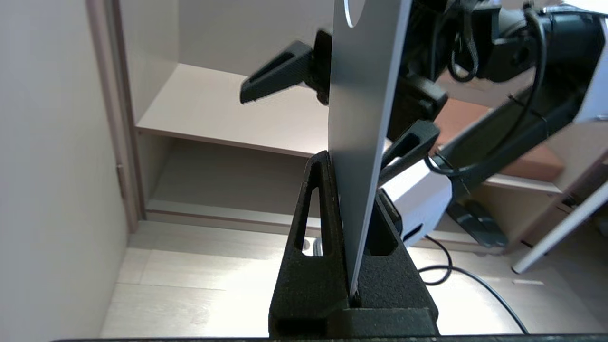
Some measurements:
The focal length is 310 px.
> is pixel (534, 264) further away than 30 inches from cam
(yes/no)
Yes
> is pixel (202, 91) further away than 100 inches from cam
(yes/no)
No
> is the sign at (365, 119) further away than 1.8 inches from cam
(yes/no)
Yes
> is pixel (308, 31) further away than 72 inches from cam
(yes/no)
No
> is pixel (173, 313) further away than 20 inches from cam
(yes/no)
Yes
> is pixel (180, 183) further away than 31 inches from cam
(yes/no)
Yes
